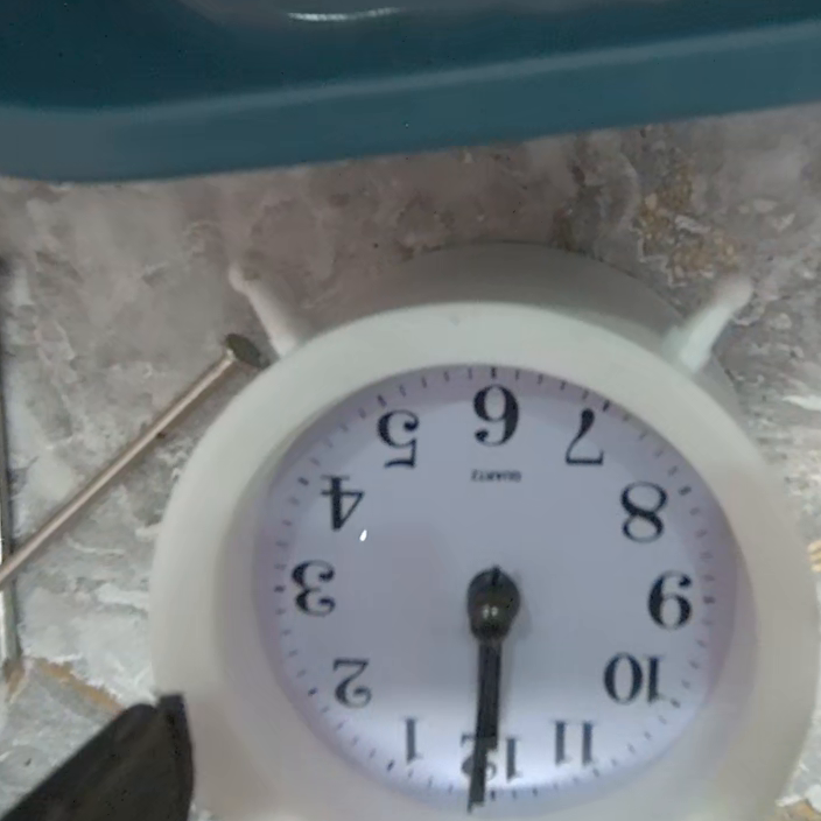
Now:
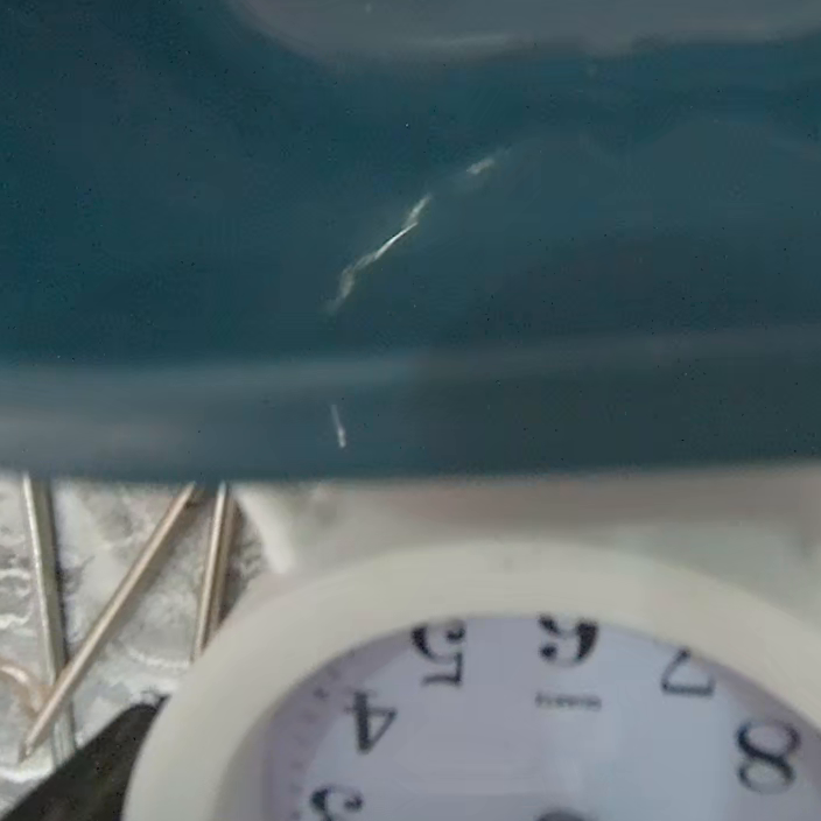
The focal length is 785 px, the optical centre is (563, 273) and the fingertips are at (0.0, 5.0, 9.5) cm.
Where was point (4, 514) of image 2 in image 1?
out of view
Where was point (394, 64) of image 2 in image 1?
[290, 36]
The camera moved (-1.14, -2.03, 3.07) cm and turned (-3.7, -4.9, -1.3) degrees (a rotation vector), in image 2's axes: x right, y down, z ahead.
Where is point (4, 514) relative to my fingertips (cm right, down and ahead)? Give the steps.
Match in image 1: out of view, so can't triangulate
Depth by eye ~ 11.7 cm
Right of the camera ~ -8.3 cm
Down from the camera ~ 3.4 cm
Offset = (right, down, depth) - fingertips = (-8.3, 3.4, 11.7) - (0.0, 5.0, 9.5) = (-8.3, -1.6, 2.2) cm
Would the fingertips close on that exact spot? no
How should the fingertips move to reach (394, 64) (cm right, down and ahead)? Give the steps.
Match in image 1: (290, 36)
Lens distortion: small, but non-square pixels can throw off triangulation
Depth by eye ~ 9.3 cm
Right of the camera ~ -2.0 cm
Down from the camera ~ -2.3 cm
Offset = (right, down, depth) - fingertips = (-2.0, -2.3, 9.3) - (0.0, 5.0, 9.5) = (-2.0, -7.3, -0.2) cm
Would the fingertips close on that exact spot? no
